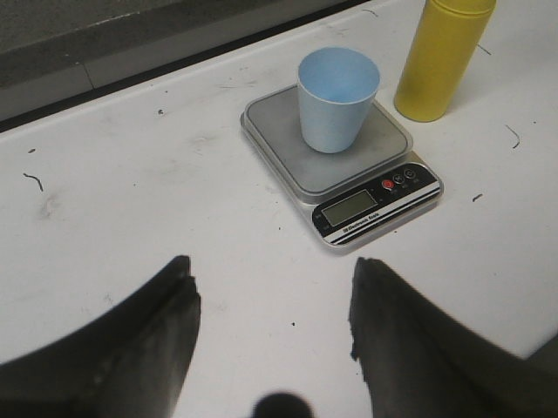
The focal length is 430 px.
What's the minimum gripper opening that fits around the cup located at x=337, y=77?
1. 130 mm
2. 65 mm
2.
